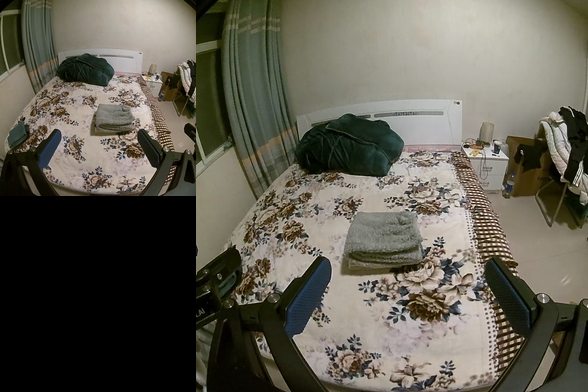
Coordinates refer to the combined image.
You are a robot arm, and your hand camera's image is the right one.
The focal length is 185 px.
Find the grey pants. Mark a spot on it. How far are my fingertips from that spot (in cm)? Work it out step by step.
Where the fingertips would meet: at (410, 255), depth ~ 12.9 cm
Grey pants: at (383, 239), depth ~ 69.1 cm
Forward = object depth - fingertip depth = 69.1 - 12.9 = 56.2 cm
Right of the fingertips ~ -9.6 cm
Down from the fingertips ~ 9.4 cm
Total distance = sqrt(forward**2 + right**2 + down**2) = sqrt(56.2**2 + (-9.6)**2 + 9.4**2) = 57.8 cm
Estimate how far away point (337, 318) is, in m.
0.57
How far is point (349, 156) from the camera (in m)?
1.31
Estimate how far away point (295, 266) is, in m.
0.72
